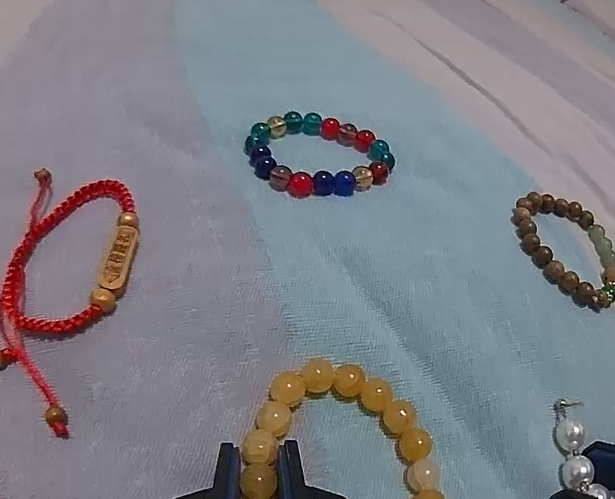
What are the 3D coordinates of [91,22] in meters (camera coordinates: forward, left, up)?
(0.364, 0.186, 0.221)

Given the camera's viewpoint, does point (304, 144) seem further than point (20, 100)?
No

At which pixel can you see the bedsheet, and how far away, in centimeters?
(337, 40), 34.5 centimeters

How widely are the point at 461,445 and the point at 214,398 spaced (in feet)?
0.252

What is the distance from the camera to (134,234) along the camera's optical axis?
0.158 meters

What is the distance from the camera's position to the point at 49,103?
243mm

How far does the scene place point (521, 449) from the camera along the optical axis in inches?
5.11

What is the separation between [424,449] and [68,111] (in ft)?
0.806

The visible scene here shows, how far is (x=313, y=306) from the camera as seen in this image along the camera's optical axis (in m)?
0.154

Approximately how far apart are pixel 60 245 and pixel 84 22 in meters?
0.323

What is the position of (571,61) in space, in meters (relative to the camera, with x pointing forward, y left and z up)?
(0.450, -0.305, 0.232)

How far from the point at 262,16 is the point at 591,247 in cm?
32.1

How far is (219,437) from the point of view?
11.8 cm

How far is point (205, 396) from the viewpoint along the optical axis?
0.125 meters

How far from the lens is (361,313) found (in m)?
0.156

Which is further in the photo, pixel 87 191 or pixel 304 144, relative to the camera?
pixel 304 144

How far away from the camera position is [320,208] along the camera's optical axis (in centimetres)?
19.1

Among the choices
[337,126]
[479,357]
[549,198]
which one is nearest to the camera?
[479,357]
